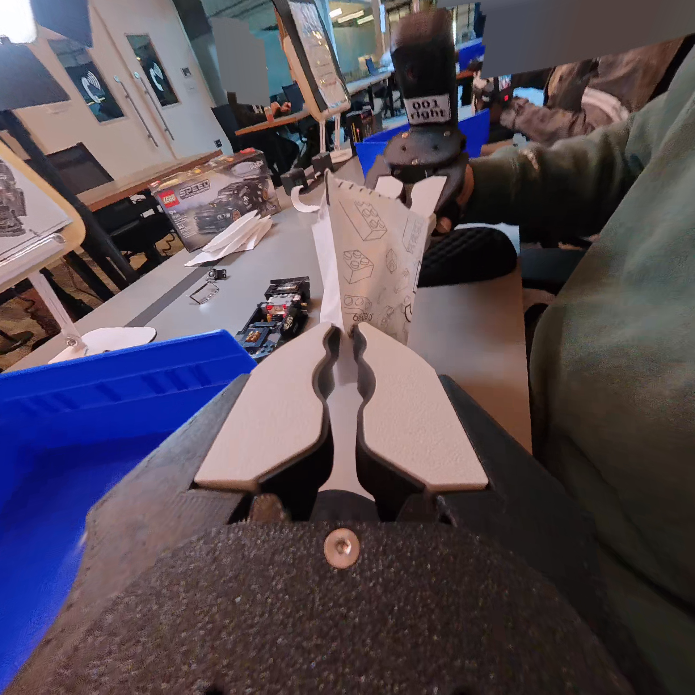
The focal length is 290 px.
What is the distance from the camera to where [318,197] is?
2.805 feet

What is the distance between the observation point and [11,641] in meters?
0.20

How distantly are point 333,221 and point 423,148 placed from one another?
20.3 cm

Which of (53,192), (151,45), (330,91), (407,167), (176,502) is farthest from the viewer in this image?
(151,45)

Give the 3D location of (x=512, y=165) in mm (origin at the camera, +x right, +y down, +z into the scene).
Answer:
(183, -201, 324)

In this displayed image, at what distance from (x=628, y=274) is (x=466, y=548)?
0.25 m

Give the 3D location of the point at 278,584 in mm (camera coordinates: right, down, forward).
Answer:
(-11, 36, 45)

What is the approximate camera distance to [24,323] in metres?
2.50

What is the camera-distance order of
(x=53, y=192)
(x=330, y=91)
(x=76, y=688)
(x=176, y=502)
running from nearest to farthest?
(x=76, y=688), (x=176, y=502), (x=53, y=192), (x=330, y=91)

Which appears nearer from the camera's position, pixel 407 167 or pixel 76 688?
pixel 76 688

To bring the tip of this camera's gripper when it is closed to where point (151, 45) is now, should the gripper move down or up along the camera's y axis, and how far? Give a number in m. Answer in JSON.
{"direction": "up", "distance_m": 4.491}

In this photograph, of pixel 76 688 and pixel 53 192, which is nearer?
pixel 76 688

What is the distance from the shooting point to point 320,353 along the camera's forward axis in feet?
0.34

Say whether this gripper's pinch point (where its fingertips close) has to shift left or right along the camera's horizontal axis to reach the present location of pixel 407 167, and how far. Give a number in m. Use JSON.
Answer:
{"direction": "right", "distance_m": 0.058}

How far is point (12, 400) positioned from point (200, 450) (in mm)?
350

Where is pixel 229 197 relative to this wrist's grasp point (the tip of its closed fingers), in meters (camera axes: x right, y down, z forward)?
(-0.281, -0.351, 0.556)

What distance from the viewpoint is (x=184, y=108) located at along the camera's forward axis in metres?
4.88

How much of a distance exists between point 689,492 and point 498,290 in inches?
10.25

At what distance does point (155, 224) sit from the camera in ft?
7.11

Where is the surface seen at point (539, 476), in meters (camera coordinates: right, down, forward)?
(0.043, 0.029, 0.065)

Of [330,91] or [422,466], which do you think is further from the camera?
[330,91]

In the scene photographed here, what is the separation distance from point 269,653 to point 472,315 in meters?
0.34

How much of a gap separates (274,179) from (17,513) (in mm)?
3911

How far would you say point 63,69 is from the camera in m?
3.52

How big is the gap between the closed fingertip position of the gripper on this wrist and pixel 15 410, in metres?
0.36

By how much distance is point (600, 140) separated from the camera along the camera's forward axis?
0.32 meters

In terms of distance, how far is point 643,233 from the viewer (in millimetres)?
207
